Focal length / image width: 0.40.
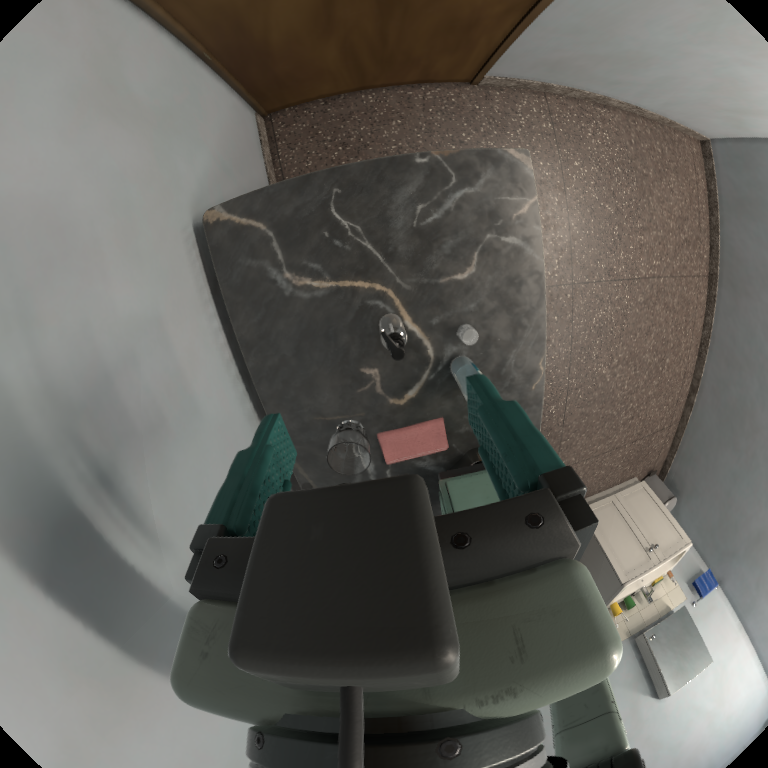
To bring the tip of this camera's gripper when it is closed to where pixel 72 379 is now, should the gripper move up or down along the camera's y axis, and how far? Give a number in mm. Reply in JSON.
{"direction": "up", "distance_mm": 22}

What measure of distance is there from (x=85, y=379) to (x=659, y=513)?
2.904 metres

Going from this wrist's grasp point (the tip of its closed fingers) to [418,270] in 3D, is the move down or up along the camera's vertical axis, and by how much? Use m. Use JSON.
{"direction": "up", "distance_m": 0.209}

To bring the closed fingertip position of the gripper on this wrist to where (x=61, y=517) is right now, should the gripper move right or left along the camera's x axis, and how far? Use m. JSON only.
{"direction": "left", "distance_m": 0.290}

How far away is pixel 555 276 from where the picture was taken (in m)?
1.225

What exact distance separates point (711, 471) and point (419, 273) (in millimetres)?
2727

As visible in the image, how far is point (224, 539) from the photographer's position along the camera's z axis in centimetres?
7.1

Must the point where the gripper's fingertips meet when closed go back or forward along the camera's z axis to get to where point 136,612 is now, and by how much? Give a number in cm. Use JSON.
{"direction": "forward", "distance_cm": 3.5}

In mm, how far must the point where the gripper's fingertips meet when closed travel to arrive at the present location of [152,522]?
336

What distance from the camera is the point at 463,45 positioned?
0.536 meters

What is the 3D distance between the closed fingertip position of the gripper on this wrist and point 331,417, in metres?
0.477

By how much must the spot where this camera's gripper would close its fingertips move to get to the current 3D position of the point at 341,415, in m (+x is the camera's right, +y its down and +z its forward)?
(-0.082, 0.046, 0.462)

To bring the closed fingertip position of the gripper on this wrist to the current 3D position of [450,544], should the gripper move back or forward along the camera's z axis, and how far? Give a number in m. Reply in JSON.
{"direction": "back", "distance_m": 0.096}

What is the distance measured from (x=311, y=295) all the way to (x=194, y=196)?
341mm

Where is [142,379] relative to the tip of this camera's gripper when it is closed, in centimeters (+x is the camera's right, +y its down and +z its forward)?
(-30.8, -2.3, 15.9)

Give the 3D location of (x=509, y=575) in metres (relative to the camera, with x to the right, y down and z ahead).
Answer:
(0.026, 0.040, 0.053)

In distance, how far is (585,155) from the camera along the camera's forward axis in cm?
94.6

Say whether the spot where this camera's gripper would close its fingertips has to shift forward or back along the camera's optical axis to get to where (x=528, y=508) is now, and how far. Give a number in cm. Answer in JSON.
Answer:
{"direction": "back", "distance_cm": 9.3}

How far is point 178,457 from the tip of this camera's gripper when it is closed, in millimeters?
361

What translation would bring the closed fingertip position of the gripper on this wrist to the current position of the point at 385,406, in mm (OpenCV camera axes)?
(7, 27, 457)
